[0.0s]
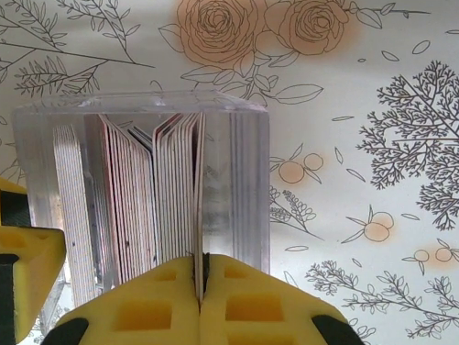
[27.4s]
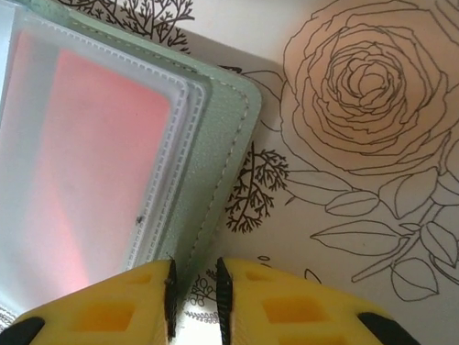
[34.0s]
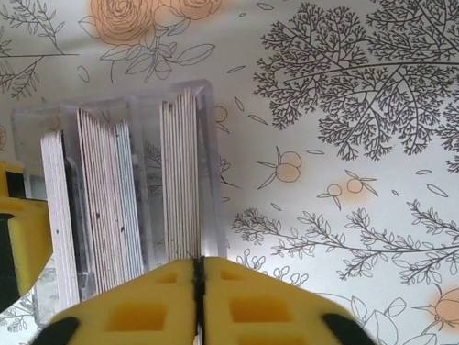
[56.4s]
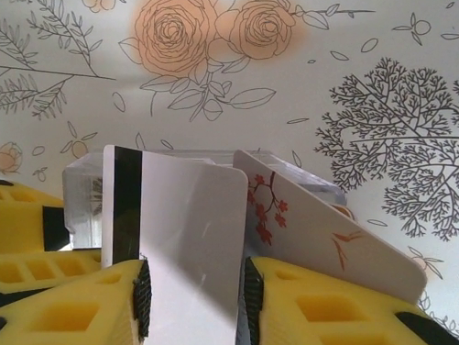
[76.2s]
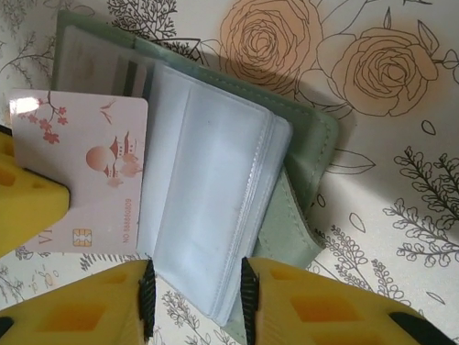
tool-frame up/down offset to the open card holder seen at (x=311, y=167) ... 0.010 meters up.
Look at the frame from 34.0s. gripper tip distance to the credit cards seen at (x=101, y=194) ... 0.055 meters.
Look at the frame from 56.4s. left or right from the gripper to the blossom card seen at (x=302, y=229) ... Right.
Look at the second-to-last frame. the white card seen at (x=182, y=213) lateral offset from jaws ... 0.004 meters to the left.
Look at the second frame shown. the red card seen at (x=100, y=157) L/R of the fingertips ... Left.
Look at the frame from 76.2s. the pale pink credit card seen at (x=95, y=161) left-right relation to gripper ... Left.
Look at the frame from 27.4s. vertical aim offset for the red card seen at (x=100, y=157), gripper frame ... 0.027 meters up.
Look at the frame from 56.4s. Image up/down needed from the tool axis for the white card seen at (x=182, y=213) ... Up.
